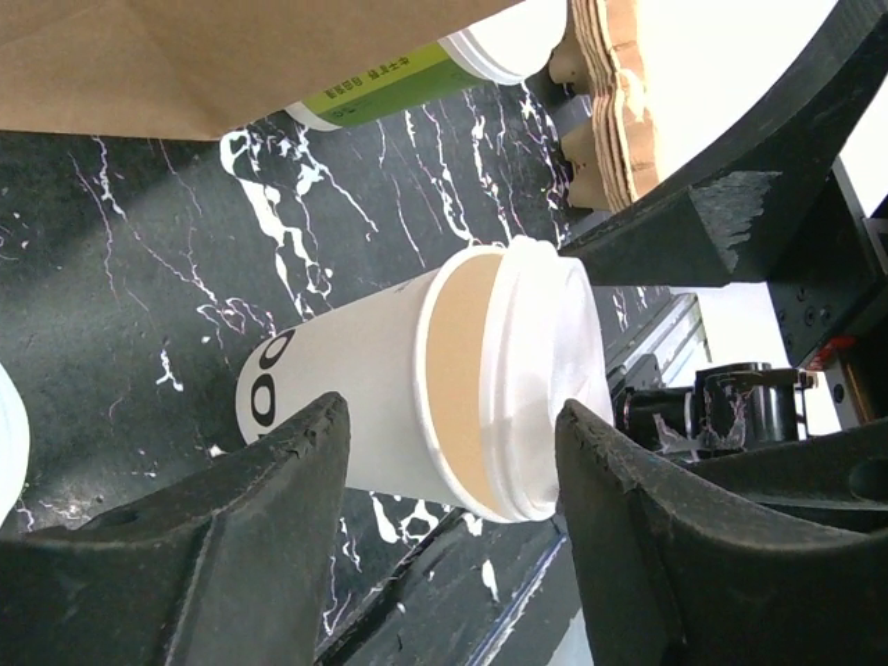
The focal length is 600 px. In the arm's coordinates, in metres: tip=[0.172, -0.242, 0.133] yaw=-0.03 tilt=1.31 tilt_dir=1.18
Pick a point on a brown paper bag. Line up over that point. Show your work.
Brown paper bag: at (121, 68)
Where the gripper would land: (408, 414)
Gap right in the picture ≈ -0.057 m
Gap up in the picture ≈ 0.101 m
Picture right, in the arm's axes = (cos(yaw), sin(yaw)) = (cos(-0.03), sin(-0.03)) = (1.000, -0.030)
Picture up, in the arm's axes = (-sin(yaw), cos(yaw)) = (0.030, 1.000)
Move = gap right × picture right + gap up × picture up = -0.057 × (1.000, -0.030) + 0.101 × (0.030, 1.000) = (-0.054, 0.103) m
New position = tip + move = (0.172, -0.242) + (-0.054, 0.103) = (0.118, -0.139) m
Distance to move = √((-0.054)² + 0.103²) = 0.116 m
Lined up before moving (within 0.02 m)? 0.116 ≥ 0.02, so no
